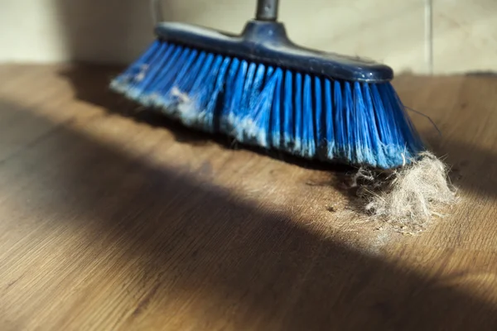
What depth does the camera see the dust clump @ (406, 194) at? Its depth is about 70.8cm.
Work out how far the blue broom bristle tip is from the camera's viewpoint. I'd say 80.7cm.
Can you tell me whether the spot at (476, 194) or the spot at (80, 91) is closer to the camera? Pretty sure it's the spot at (476, 194).
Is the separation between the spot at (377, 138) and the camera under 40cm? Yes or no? No.
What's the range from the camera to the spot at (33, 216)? That's 72.8cm.
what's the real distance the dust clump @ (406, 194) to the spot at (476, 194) roughly 7.0cm
